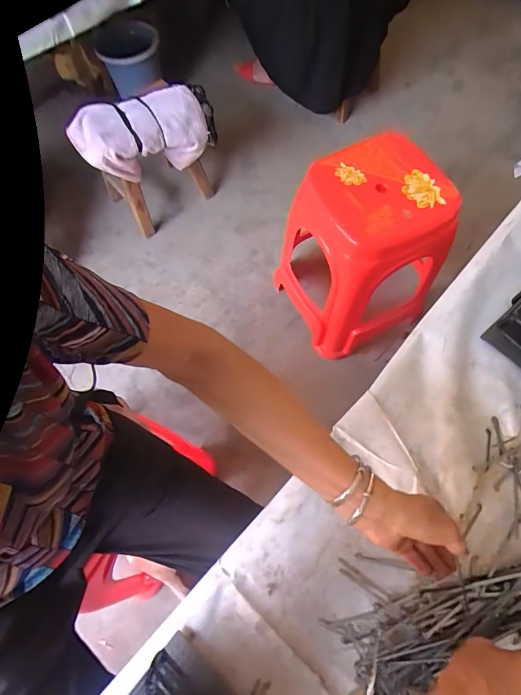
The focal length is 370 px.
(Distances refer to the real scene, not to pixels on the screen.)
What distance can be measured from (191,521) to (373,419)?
0.994 feet

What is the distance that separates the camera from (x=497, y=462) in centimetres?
48.3

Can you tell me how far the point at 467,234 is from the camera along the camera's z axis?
52.74 inches

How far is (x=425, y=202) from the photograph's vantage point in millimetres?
818

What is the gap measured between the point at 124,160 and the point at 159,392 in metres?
0.73

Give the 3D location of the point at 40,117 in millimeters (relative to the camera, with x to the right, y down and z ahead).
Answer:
(-947, -991, 1602)

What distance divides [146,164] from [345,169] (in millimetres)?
979

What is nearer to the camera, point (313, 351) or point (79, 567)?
point (79, 567)

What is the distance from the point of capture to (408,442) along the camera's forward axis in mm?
506

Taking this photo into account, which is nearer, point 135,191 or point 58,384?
point 58,384

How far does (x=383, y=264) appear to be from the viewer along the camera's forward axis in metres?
0.84

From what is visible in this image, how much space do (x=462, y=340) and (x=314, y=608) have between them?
41.3 centimetres

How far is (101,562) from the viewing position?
0.64 metres

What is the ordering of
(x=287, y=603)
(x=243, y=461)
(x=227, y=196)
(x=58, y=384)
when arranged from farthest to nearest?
1. (x=227, y=196)
2. (x=243, y=461)
3. (x=287, y=603)
4. (x=58, y=384)

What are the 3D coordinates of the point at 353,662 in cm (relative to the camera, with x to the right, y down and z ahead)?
(10.4, 35.4, 41.8)

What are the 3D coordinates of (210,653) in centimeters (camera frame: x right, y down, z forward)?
(-5.7, 35.0, 42.5)

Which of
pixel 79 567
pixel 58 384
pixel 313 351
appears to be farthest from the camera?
pixel 313 351

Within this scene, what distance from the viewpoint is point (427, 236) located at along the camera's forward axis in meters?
0.81

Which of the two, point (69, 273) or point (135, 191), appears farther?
point (135, 191)

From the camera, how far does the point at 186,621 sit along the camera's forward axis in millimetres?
436

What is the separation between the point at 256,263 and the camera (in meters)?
1.40

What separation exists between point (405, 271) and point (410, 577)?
816mm

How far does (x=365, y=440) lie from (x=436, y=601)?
0.19 metres
